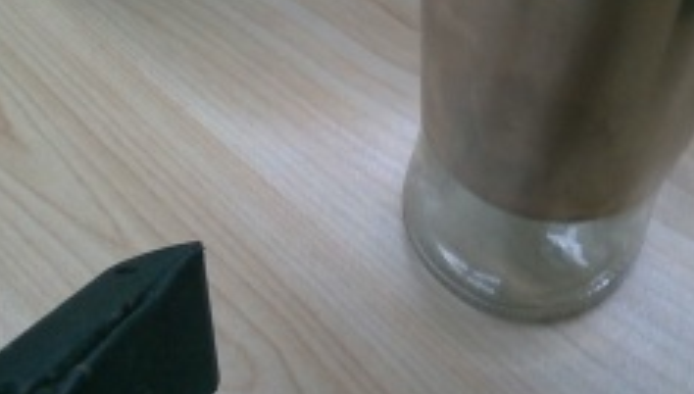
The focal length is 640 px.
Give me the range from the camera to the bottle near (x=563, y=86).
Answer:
About 8.8 cm from the camera.
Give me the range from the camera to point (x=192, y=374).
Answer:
About 8.4 cm from the camera.
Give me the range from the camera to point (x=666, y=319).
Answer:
About 15.1 cm from the camera.
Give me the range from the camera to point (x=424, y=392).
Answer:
About 14.9 cm from the camera.
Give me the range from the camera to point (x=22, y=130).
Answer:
About 19.7 cm from the camera.
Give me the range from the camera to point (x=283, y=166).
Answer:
About 18.3 cm from the camera.
